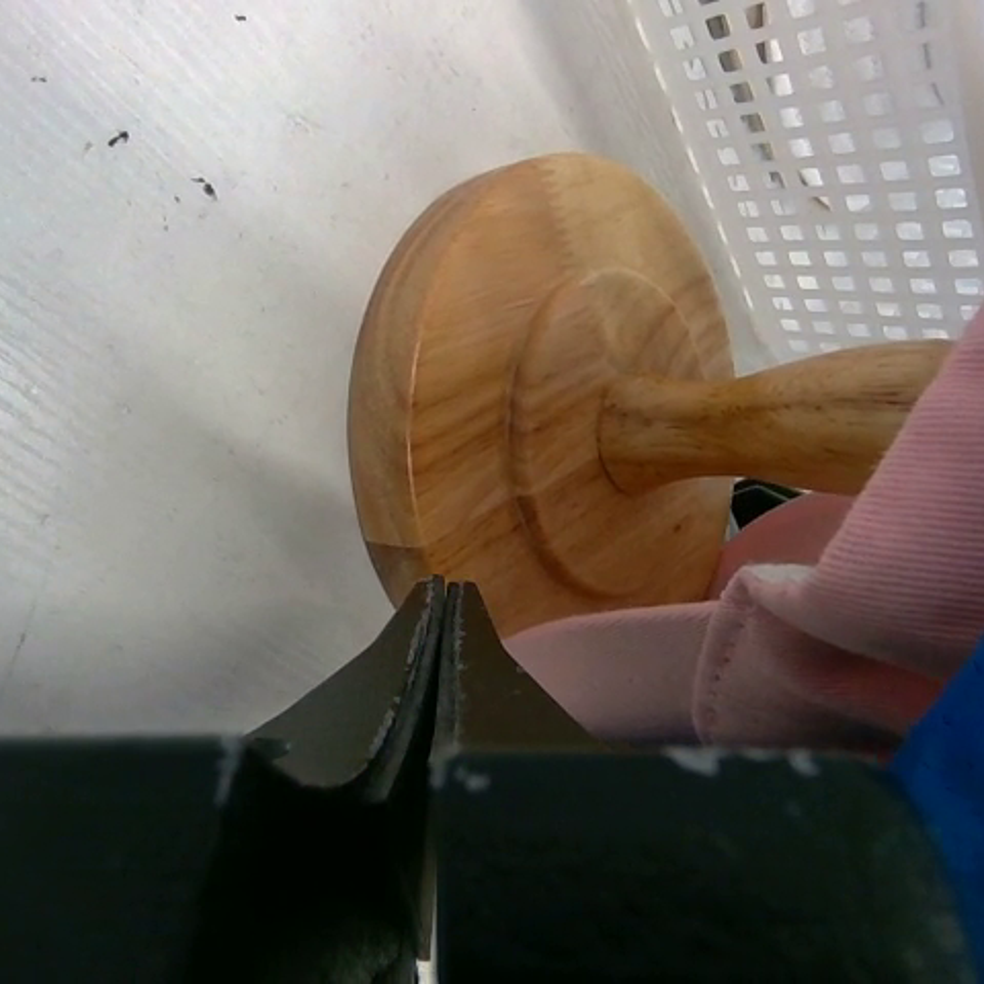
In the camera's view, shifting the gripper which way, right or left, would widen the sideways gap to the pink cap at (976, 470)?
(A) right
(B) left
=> B
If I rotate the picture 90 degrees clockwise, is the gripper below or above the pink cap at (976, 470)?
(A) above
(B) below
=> A
